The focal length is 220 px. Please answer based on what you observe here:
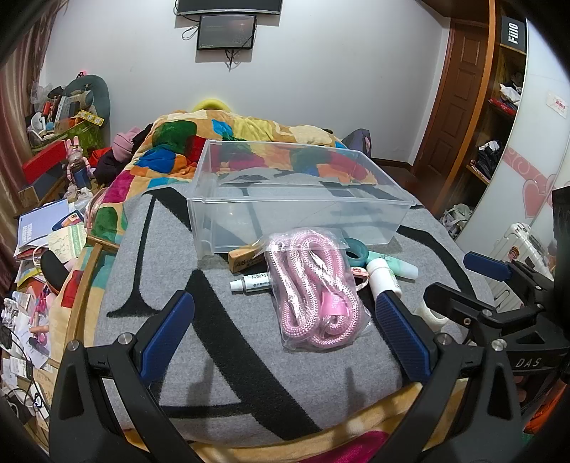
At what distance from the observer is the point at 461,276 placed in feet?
0.810

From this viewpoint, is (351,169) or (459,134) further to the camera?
(459,134)

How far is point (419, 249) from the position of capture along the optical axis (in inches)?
11.01

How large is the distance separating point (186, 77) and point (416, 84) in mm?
2126

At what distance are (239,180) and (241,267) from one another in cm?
17.3

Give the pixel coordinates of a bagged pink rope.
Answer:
(313,288)

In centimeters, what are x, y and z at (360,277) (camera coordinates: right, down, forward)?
(8.1, 5.0, 22.0)

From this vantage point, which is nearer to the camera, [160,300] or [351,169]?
[160,300]

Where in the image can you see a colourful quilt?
(176, 135)

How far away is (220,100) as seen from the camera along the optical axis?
140.7 cm

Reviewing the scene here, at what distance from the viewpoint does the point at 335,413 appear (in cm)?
12.1

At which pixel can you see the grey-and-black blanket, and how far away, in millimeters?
(142,285), 179 millimeters

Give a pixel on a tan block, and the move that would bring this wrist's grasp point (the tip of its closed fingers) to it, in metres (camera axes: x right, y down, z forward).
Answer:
[246, 258], offset (-0.037, -0.008, 0.080)

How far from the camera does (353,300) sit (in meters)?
0.174

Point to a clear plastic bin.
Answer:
(295,213)

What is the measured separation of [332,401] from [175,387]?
12.1cm

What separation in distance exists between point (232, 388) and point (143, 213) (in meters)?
0.248

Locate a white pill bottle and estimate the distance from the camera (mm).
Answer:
(382, 281), 196 mm

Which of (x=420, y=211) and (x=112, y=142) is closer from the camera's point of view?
(x=420, y=211)

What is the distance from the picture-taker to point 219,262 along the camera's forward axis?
221mm

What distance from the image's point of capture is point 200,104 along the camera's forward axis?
53.85 inches

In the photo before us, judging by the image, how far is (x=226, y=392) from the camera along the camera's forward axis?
4.92 inches

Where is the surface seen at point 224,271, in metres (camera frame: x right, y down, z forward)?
(-0.061, 0.041, 0.213)
